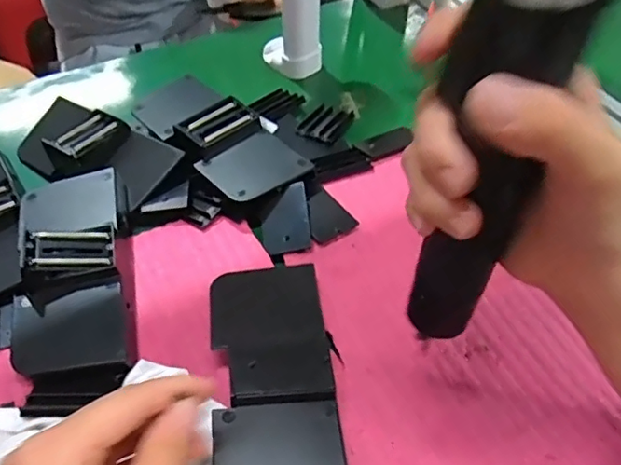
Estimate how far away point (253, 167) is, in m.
0.435
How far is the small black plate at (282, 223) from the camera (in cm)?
42.8
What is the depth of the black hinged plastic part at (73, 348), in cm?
35.4
